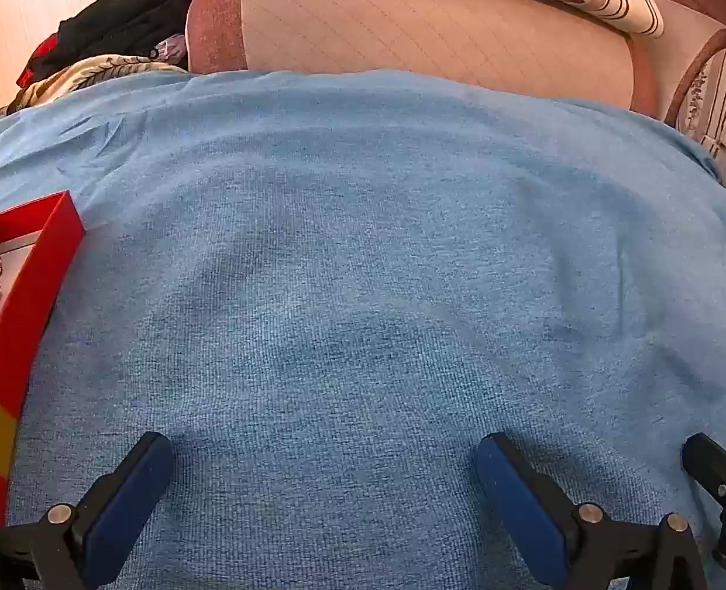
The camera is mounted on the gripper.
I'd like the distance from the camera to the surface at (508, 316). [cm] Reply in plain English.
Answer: Roughly 14.5 cm from the viewpoint.
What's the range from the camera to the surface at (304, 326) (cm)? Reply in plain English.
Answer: 13.4 cm.
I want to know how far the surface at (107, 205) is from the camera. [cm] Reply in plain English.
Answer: The camera is 17.6 cm from the surface at (107, 205).
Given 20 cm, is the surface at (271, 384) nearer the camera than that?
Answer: yes
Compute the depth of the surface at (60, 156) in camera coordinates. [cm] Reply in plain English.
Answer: Maybe 23.1 cm.
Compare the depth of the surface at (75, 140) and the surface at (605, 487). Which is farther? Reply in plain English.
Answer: The more distant is the surface at (75, 140).
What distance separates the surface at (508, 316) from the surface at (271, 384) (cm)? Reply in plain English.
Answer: Around 10.0 cm, point to point.
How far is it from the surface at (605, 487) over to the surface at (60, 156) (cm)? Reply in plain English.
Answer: roughly 44.4 cm
